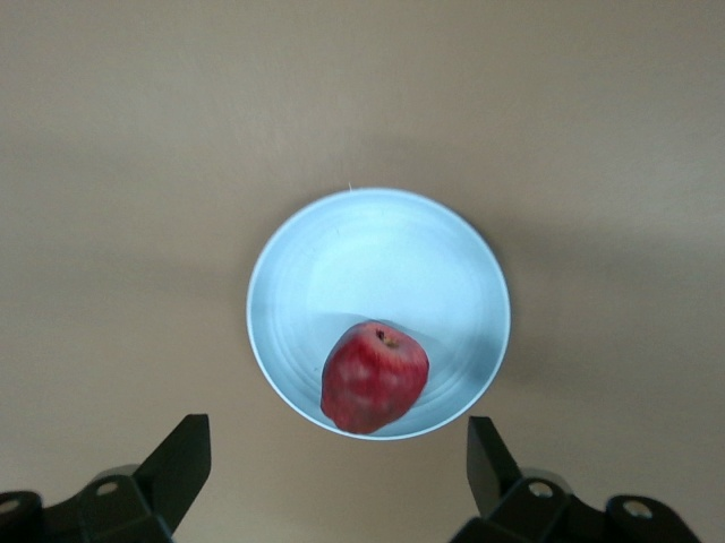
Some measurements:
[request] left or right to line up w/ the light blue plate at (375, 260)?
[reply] right
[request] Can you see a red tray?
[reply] No
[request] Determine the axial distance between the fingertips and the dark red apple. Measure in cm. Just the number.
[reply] 14.5
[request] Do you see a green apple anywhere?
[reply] No
